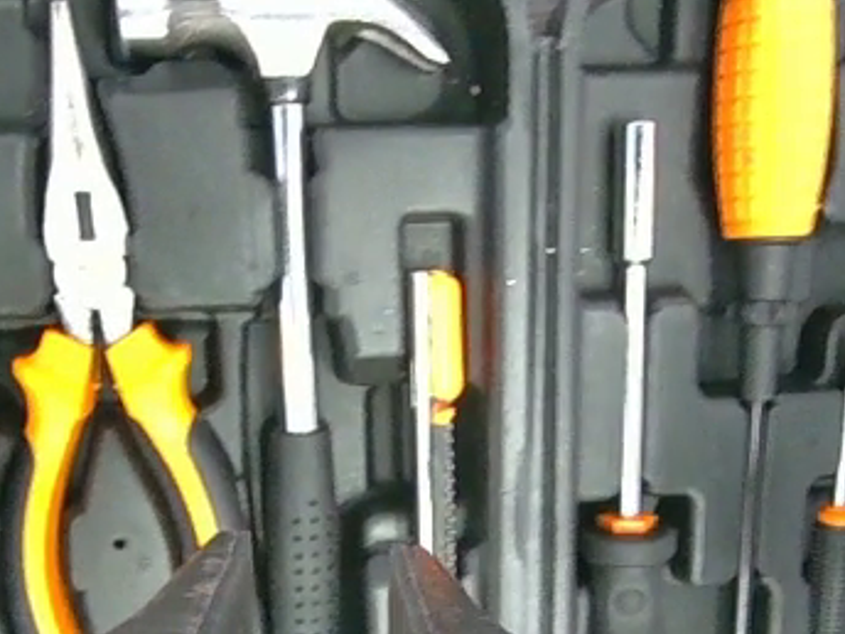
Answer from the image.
which one's closer to the fingertips, the black-and-orange screwdriver located at (774, 72) or the black tool case located at (467, 170)? Answer in JSON. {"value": "black tool case"}
The hammer located at (271, 11) stays put; if you carried the black-and-orange screwdriver located at (774, 72) there, would you move it right or left across the image? Answer in JSON. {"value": "left"}
To be placed on the hammer located at (271, 11), does the black tool case located at (467, 170) have to go down or up in the frame? Answer in JSON. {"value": "up"}
